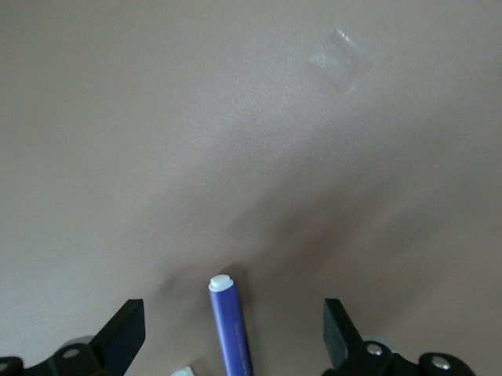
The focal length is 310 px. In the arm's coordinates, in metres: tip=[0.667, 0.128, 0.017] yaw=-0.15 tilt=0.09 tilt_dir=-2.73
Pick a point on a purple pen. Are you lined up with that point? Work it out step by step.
Purple pen: pixel (230, 327)
Spot straight below the gripper: (235, 301)
Error right in the image ≈ -0.004 m
Error up in the image ≈ -0.016 m
Image right, in the arm's axes = (cos(yaw), sin(yaw)) = (cos(-0.15), sin(-0.15)) = (0.989, -0.149)
Image up, in the arm's axes = (-sin(yaw), cos(yaw)) = (0.149, 0.989)
Move = error right * image right + error up * image up = -0.004 * (0.989, -0.149) + (-0.016) * (0.149, 0.989) = (-0.006, -0.015) m
Target = tip + move = (0.667, 0.128) + (-0.006, -0.015) = (0.661, 0.113) m
Length of the move = sqrt((-0.006)^2 + (-0.015)^2) = 0.016 m
Lined up (within 0.02 m)? 0.016 < 0.02, so yes
